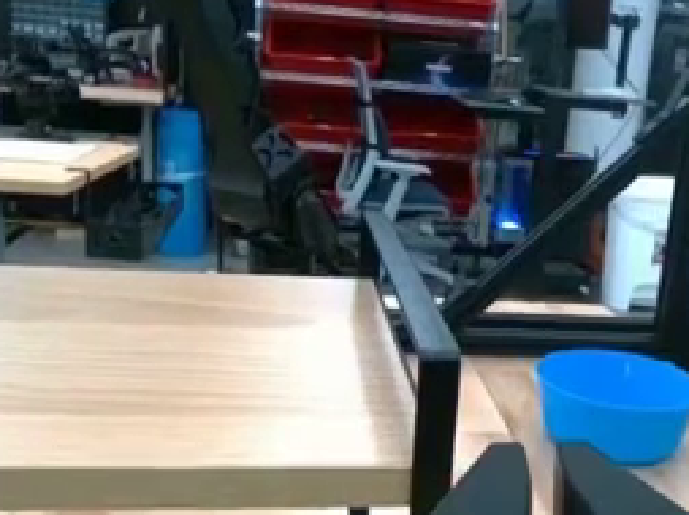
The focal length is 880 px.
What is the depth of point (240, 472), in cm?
22.4
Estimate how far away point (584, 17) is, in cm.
356.0
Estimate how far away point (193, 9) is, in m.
0.61
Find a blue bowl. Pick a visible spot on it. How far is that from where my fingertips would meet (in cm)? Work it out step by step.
Where the fingertips would meet: at (547, 489), depth ≈ 11.0 cm
Blue bowl: at (625, 380), depth ≈ 71.8 cm
Forward = object depth - fingertip depth = 71.8 - 11.0 = 60.8 cm
Right of the fingertips ≈ 12.0 cm
Down from the fingertips ≈ 1.7 cm
Straight-line distance = sqrt(forward^2 + right^2 + down^2) = sqrt(60.8^2 + 12.0^2 + 1.7^2) = 62.0 cm
